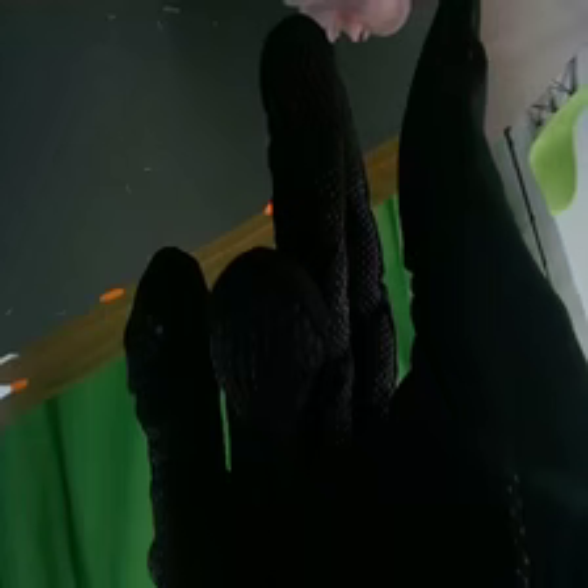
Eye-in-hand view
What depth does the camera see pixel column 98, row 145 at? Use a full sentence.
In camera coordinates, pixel column 98, row 145 has a depth of 14.7 centimeters.
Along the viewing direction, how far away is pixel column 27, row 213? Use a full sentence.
The camera sees pixel column 27, row 213 at a depth of 15.7 centimeters.
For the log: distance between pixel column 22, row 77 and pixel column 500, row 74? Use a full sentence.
The segment joining pixel column 22, row 77 and pixel column 500, row 74 has a length of 36.9 centimeters.
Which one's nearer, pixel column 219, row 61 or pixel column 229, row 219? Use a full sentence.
Between pixel column 219, row 61 and pixel column 229, row 219, the lens is nearest to pixel column 219, row 61.
